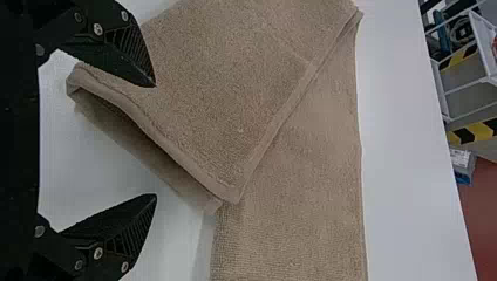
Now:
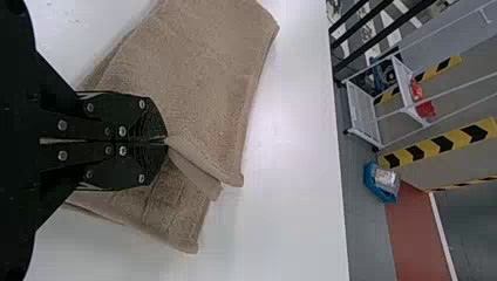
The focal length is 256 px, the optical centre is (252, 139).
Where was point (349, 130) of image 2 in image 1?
hidden
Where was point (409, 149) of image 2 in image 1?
[488, 122]
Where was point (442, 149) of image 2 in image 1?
out of view
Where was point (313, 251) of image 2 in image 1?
out of view
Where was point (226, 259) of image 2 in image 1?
out of view
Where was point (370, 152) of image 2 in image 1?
hidden
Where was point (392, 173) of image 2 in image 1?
[465, 152]
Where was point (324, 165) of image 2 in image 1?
[452, 249]
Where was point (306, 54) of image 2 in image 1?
[407, 83]
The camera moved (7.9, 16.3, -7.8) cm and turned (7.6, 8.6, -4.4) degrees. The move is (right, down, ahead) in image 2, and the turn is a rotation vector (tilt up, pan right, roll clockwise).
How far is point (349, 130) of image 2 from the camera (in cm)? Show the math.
In image 1: hidden, so can't triangulate
Depth by eye ≈ 203.2 cm
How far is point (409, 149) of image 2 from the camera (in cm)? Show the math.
In image 1: (488, 122)
Lens distortion: small
Corrected for the turn = (488, 122) rotated by (-7.6, -8.6, 4.4) degrees = (425, 171)
Shift in y = 171 - 149 = 22 px
Pixels from centre = 171 - 139 = 32 px
Depth = (focal length × move down - pixels from centre × move ahead) / shift = (256 × 16.3 - 32 × (-7.8)) / 22 = (4172.8 - (-249.6)) / 22 = 4422.4 / 22 = 201.0 cm
